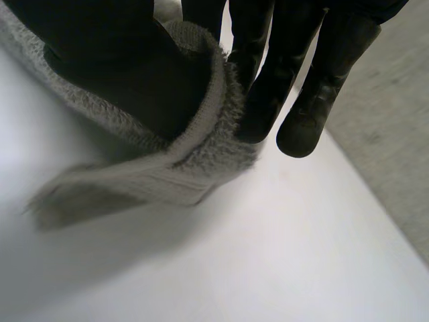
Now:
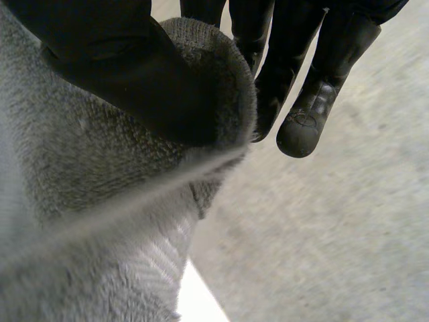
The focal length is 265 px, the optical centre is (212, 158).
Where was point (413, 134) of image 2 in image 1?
out of view
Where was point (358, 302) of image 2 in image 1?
out of view
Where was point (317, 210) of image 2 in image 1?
out of view
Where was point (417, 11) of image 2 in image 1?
out of view
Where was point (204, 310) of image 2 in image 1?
out of view
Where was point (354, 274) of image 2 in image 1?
out of view
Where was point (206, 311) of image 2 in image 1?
out of view
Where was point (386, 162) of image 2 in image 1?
out of view
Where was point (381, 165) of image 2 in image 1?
out of view
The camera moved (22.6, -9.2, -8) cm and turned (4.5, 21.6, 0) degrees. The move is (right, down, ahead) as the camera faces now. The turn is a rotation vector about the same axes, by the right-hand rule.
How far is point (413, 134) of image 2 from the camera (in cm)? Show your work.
In image 1: out of view, so can't triangulate
Estimated depth ≈ 57.5 cm
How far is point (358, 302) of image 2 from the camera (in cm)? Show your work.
In image 1: out of view, so can't triangulate
Estimated depth ≈ 62.9 cm
